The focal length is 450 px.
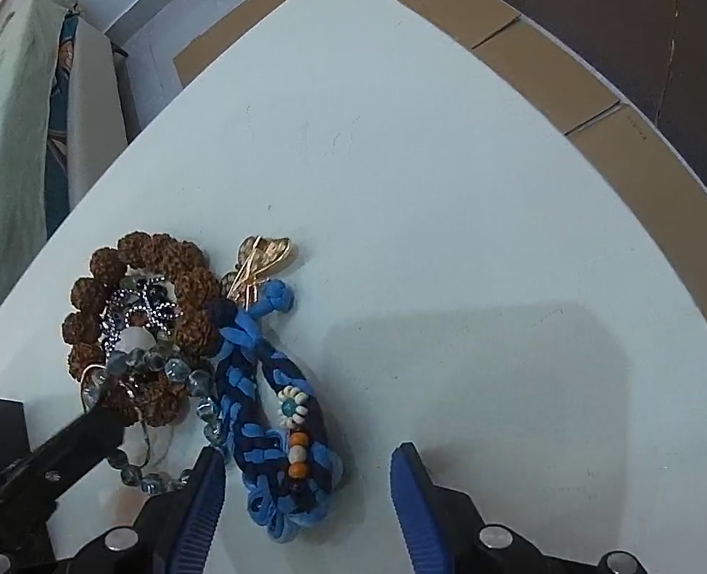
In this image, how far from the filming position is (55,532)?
0.193m

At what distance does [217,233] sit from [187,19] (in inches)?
55.47

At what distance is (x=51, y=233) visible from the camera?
536 millimetres

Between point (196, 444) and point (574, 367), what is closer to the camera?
point (574, 367)

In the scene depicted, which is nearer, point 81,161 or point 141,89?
point 81,161

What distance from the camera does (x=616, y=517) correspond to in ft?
0.317

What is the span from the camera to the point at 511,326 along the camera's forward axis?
0.127 m

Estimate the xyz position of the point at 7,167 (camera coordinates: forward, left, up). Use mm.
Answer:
(506, 509, 201)

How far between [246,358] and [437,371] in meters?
0.070

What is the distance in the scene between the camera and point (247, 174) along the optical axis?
0.195m

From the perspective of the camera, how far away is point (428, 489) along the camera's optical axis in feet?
0.287

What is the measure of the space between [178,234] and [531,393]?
0.171 meters

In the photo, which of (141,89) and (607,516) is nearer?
(607,516)

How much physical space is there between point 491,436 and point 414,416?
2.5cm

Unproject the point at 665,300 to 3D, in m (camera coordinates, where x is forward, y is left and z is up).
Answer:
(0.107, -0.091, -0.001)

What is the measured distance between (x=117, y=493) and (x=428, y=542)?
0.175 meters

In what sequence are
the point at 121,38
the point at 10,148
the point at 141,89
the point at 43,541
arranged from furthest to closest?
the point at 121,38, the point at 141,89, the point at 10,148, the point at 43,541

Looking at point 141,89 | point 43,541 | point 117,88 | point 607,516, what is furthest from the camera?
point 141,89

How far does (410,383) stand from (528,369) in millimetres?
37

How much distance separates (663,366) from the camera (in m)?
0.103

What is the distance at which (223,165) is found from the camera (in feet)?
0.668

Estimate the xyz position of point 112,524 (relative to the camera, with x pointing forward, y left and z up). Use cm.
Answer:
(17.6, 11.9, -11.7)

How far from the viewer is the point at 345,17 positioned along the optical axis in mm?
197
